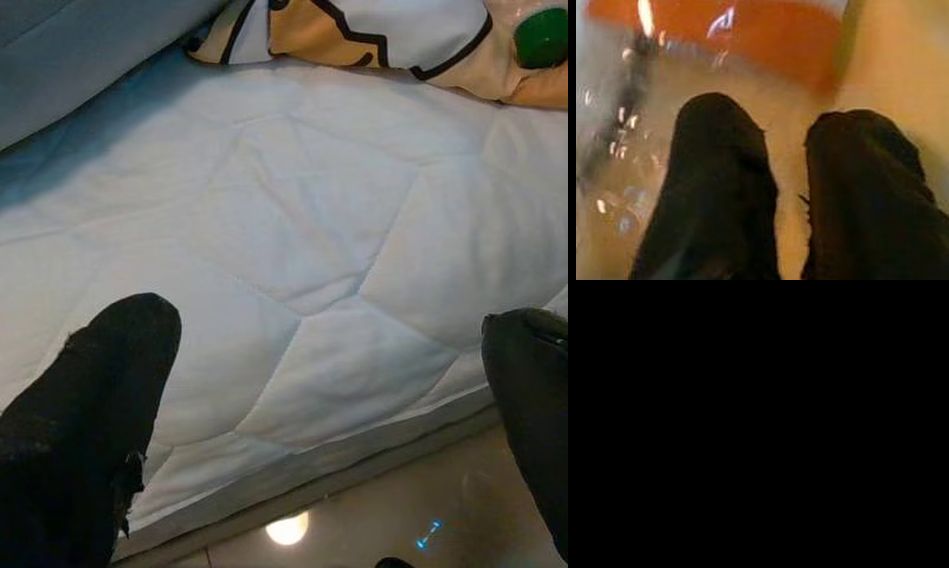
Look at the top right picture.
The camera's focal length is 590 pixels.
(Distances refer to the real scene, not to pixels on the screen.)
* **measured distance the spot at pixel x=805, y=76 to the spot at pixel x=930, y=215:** 2 inches
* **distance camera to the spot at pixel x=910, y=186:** 3 inches
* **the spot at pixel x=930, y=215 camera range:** 3 inches
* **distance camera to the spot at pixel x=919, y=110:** 5 inches
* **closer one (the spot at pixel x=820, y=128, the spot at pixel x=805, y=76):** the spot at pixel x=820, y=128
